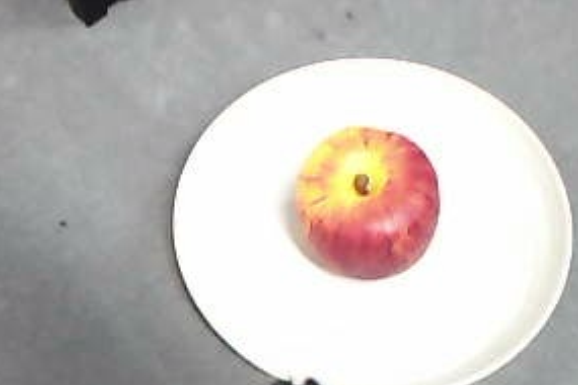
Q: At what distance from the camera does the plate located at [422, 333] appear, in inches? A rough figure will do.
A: 18 in
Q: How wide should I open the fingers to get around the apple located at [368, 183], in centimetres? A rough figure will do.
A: 7 cm
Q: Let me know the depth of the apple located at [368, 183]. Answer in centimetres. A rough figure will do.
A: 44 cm
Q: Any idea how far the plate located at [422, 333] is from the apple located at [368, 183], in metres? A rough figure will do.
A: 0.08 m
